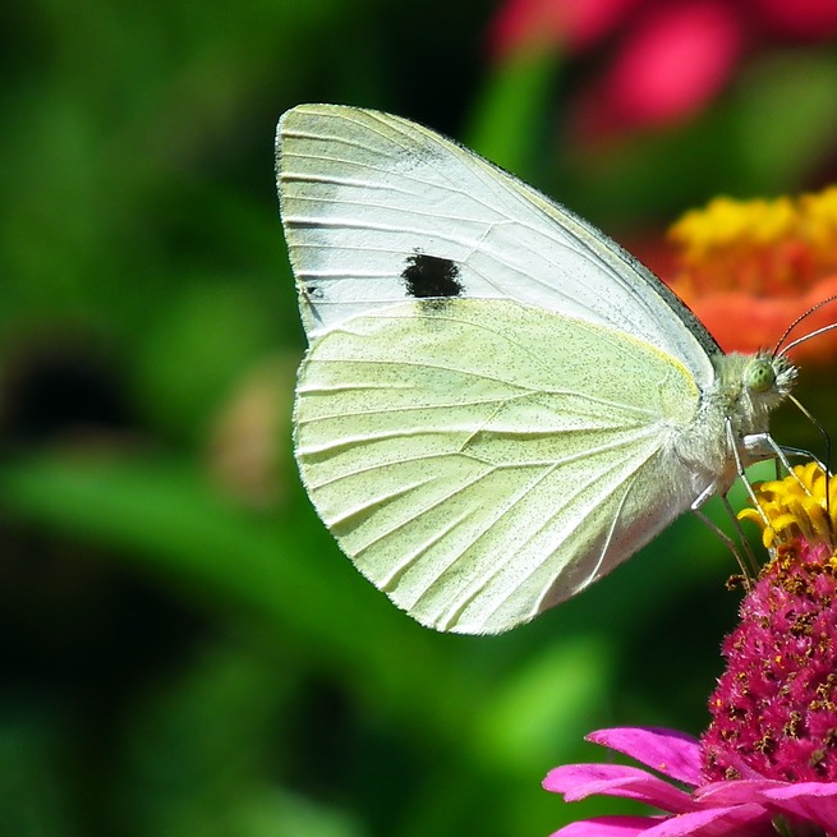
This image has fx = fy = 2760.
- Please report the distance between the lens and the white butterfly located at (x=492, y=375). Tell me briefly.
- Its depth is about 19 cm.
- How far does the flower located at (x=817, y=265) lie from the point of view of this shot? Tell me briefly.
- About 20 cm from the camera.
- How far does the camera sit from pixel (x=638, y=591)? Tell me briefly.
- Somewhere near 22 cm.
